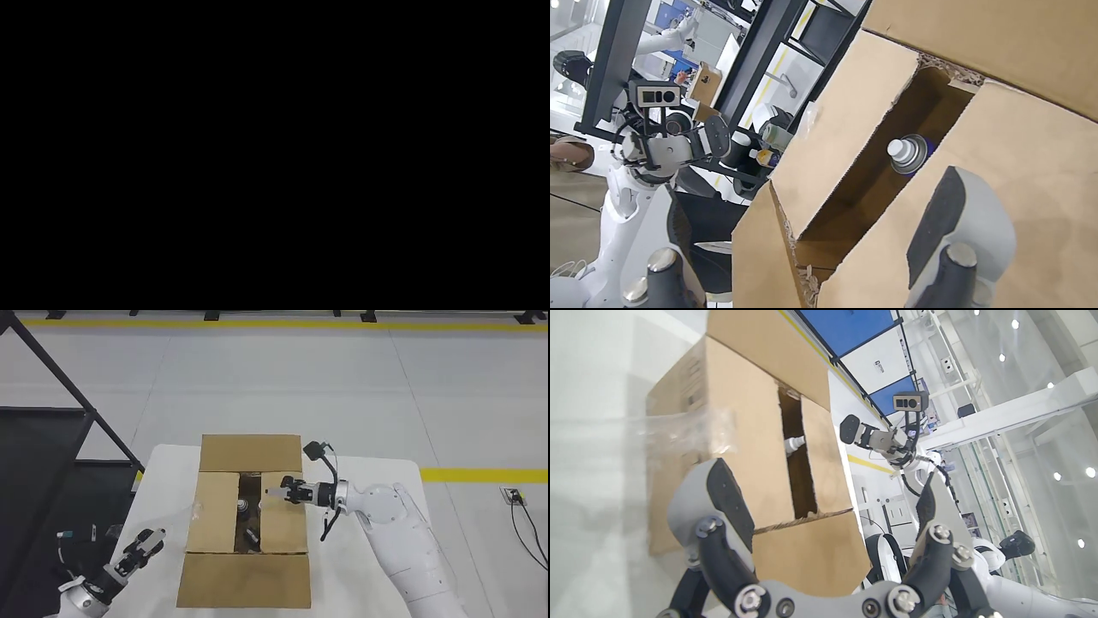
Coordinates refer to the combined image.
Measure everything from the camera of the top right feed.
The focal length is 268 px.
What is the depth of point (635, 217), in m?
0.49
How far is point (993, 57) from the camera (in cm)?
15.7
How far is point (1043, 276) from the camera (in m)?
0.11
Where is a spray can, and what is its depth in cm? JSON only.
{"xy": [907, 152], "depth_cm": 26.1}
